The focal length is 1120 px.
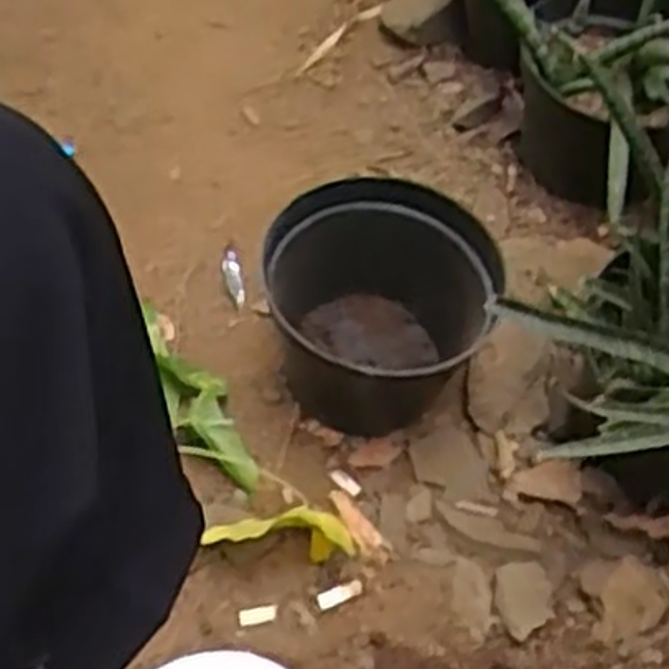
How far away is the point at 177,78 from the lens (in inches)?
45.36

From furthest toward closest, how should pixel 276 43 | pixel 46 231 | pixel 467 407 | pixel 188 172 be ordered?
pixel 276 43
pixel 188 172
pixel 467 407
pixel 46 231

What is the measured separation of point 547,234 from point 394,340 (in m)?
0.180

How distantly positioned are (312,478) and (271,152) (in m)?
0.362

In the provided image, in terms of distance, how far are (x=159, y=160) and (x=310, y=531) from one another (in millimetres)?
432

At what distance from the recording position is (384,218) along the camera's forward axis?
0.861 metres

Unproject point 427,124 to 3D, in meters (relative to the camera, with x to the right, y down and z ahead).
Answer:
(0.091, -0.206, 1.087)

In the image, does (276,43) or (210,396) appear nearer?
(210,396)

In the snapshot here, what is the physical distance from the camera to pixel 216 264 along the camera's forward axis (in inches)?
38.27

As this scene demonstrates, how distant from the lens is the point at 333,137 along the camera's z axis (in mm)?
1076

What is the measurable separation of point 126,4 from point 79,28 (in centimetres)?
5.7

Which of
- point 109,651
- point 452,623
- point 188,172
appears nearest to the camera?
point 109,651

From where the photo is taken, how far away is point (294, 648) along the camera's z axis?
77.4 centimetres

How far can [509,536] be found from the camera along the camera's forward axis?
802 mm

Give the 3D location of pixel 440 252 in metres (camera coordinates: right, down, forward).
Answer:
(0.084, -0.065, 0.881)

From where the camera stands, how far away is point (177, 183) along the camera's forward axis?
3.412ft

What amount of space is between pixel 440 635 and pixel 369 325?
0.850 feet

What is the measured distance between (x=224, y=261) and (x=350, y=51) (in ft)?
1.043

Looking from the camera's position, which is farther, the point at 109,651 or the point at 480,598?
the point at 480,598

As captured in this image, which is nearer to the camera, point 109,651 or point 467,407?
point 109,651

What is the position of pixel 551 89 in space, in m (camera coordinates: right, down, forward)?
(0.192, -0.216, 0.975)

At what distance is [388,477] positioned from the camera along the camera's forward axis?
2.773 ft

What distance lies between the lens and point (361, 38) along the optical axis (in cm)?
117.4
